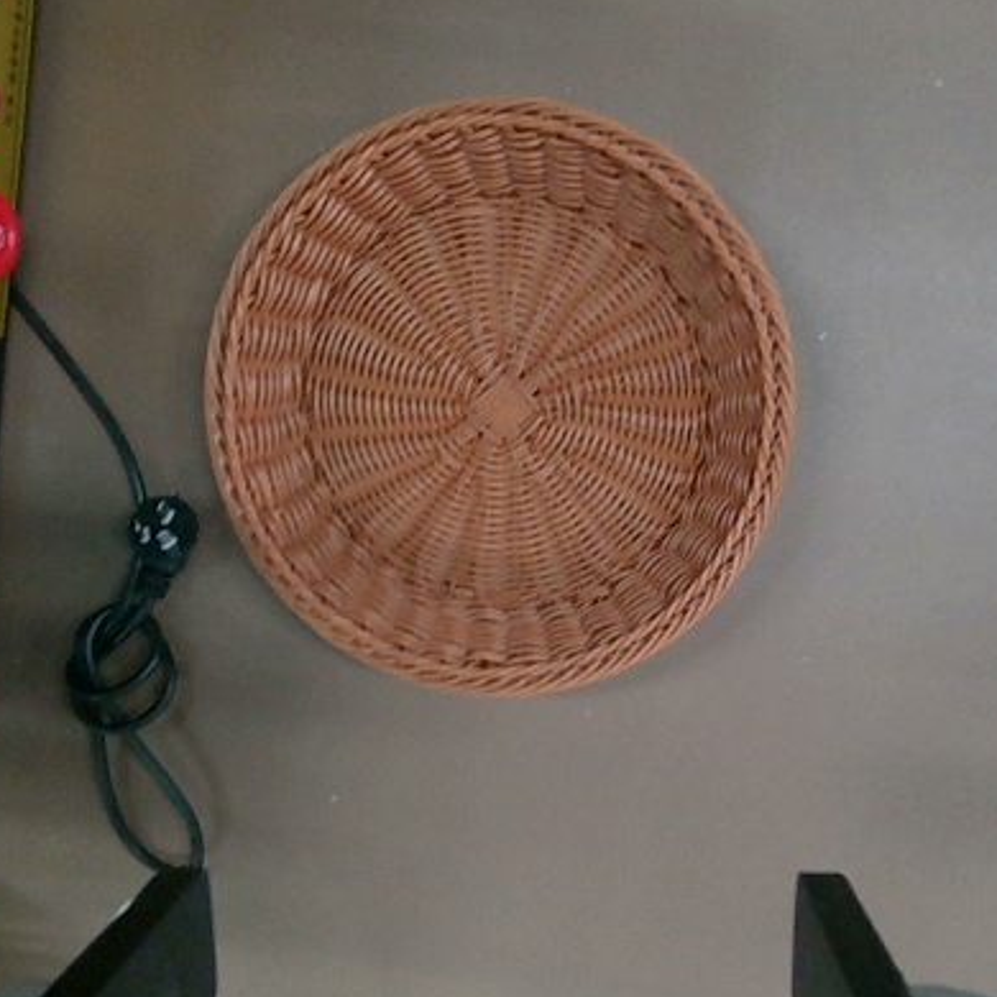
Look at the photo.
Input: What side-to-side motion aligns the claw with the basket at <502, 397>, in millimeters?
Output: Left: 30 mm.
Input: How far into the scene is the basket at <502, 397>, counting from the camera, in millimeters?
Output: 533 mm.
Input: up or down, tool frame, gripper line to the basket at <502, 397>, how far
(in millimeters)
Output: Up: 82 mm.
